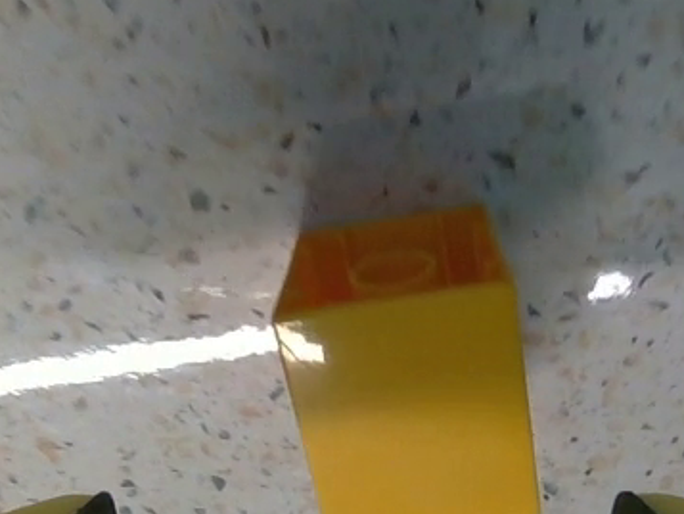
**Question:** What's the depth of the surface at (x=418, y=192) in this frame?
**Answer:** Approximately 12.3 centimeters.

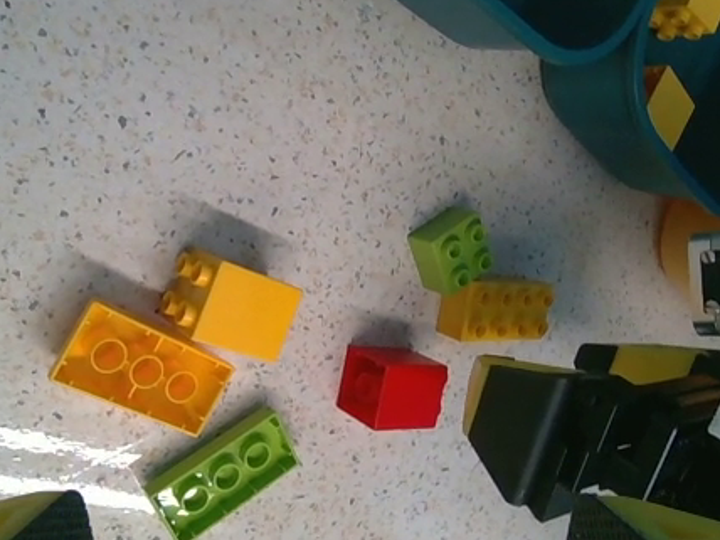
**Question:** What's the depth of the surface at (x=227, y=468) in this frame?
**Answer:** Approximately 28.2 centimeters.

